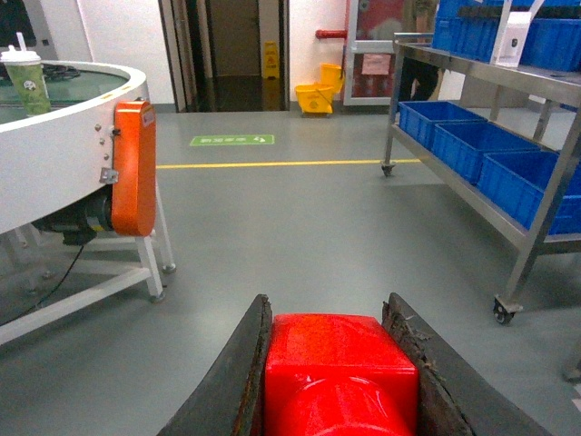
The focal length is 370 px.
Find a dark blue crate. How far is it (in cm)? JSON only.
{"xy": [418, 115], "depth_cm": 212.4}
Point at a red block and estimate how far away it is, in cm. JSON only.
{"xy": [331, 349], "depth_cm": 7.9}
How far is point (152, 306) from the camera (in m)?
1.53
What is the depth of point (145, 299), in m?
1.57
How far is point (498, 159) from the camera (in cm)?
160.7
